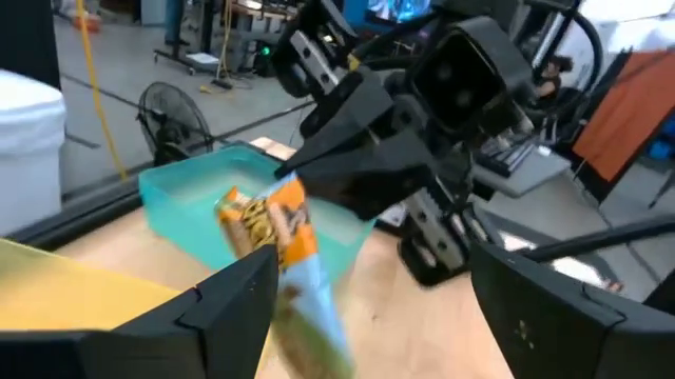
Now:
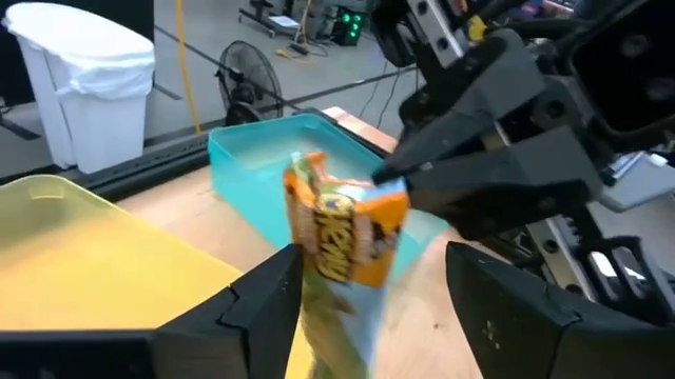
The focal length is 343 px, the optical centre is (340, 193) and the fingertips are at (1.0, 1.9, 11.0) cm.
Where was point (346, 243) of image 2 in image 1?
[270, 233]
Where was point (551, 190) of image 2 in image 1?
[408, 172]
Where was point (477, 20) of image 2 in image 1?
[352, 58]
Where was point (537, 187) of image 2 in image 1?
[396, 171]
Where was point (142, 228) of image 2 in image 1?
[85, 270]
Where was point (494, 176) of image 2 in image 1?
[362, 165]
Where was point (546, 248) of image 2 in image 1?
[420, 220]
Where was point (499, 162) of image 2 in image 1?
[364, 156]
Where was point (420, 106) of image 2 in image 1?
[314, 125]
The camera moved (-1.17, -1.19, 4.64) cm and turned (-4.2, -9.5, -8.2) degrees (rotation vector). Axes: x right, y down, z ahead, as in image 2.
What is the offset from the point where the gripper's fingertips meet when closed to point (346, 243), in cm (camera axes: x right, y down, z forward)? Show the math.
Same point in image 1: (270, 233)
Lens distortion: small
Corrected for the turn = (270, 233) rotated by (4.2, 9.5, 8.2) degrees = (325, 201)
Parallax in y = 201 - 243 = -42 px
Pixels from centre = 201 - 193 = 8 px
Depth = (focal length · move down - pixels from centre · move ahead) / parallax = (343 · (-1.19) - 8 · 4.64) / (-42) = (-408.17 - 37.12) / (-42) = -445.29 / (-42) = 10.6 cm
Right of the camera = (x - centre x) · depth / focal length = (346 - 340) · 10.6 / 343 = 0.2 cm
Down from the camera = (y - centre y) · depth / focal length = (243 - 193) · 10.6 / 343 = 1.5 cm
From the fingertips = (right, down, depth) - fingertips = (0.2, 1.5, 10.6) - (1.0, 1.9, 11.0) = (-0.8, -0.4, -0.4) cm
If I closed now, would that point be between the fingertips? yes
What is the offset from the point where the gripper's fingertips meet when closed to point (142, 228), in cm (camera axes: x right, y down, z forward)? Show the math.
Same point in image 1: (85, 270)
Lens distortion: small
Corrected for the turn = (85, 270) rotated by (4.2, 9.5, 8.2) degrees = (160, 209)
Parallax in y = 209 - 228 = -19 px
Pixels from centre = 209 - 193 = 16 px
Depth = (focal length · move down - pixels from centre · move ahead) / parallax = (343 · (-1.19) - 16 · 4.64) / (-19) = (-408.17 - 74.24) / (-19) = -482.41 / (-19) = 25.4 cm
Right of the camera ≈ -14.8 cm
Down from the camera ≈ 2.7 cm
From the fingertips = (right, down, depth) - fingertips = (-14.8, 2.7, 25.4) - (1.0, 1.9, 11.0) = (-15.8, 0.8, 14.4) cm
If I closed now, would that point be between the fingertips? no
